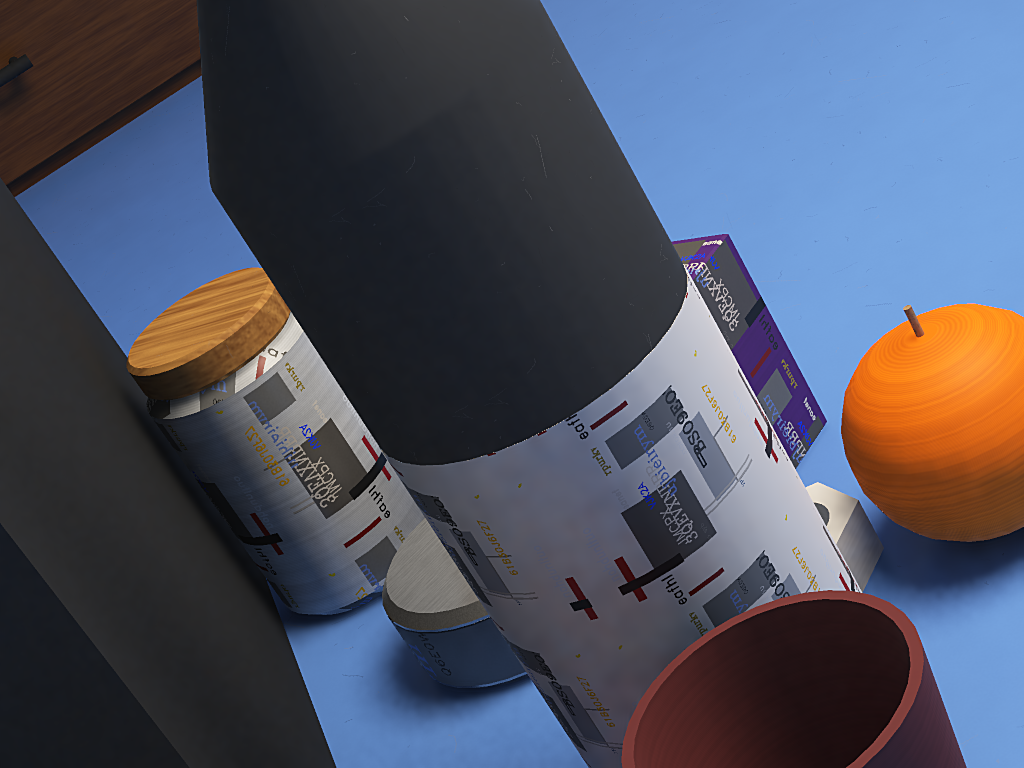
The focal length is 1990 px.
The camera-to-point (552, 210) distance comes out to 44 centimetres.
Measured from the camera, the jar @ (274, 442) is 72 centimetres away.
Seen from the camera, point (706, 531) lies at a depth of 48 centimetres.
